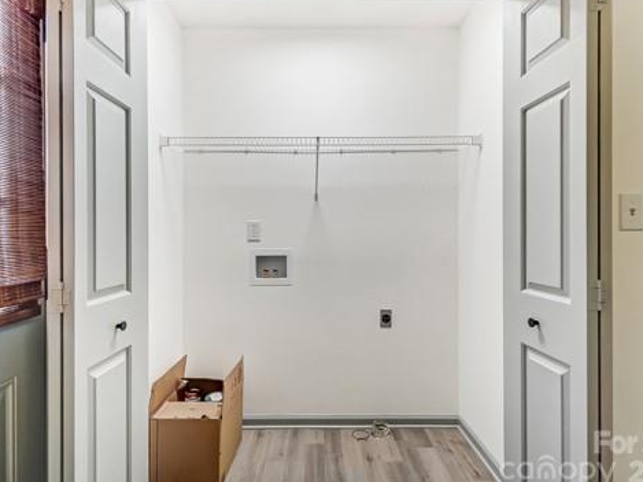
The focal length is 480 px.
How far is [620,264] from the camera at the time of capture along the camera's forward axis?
137cm

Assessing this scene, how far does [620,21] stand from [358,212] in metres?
1.93

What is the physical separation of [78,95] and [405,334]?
2.47 m

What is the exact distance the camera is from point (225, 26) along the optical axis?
305 cm

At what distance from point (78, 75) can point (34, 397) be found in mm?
914

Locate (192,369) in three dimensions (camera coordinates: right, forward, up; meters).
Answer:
(-0.84, 3.10, -0.83)

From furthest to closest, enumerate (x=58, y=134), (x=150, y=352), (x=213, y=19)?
(x=213, y=19), (x=150, y=352), (x=58, y=134)

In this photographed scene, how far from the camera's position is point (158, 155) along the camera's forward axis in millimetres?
2637

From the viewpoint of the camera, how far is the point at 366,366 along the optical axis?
315 cm

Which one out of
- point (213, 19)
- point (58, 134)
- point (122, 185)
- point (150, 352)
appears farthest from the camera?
point (213, 19)

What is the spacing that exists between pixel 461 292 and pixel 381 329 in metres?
0.57

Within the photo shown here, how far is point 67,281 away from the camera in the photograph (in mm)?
1209

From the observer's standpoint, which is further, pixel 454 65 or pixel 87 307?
pixel 454 65

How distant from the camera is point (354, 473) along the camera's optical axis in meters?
2.53

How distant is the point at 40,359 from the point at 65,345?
0.28m

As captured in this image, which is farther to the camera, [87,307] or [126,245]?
[126,245]

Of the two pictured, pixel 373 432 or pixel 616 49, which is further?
pixel 373 432

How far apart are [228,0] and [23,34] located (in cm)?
167

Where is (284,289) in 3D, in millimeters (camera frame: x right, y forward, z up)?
(-243, 3130, -318)

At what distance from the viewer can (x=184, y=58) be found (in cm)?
308

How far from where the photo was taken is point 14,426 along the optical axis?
129cm

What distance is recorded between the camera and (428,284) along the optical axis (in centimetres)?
315

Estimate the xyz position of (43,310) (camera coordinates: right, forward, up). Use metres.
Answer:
(-0.83, 1.42, -0.21)
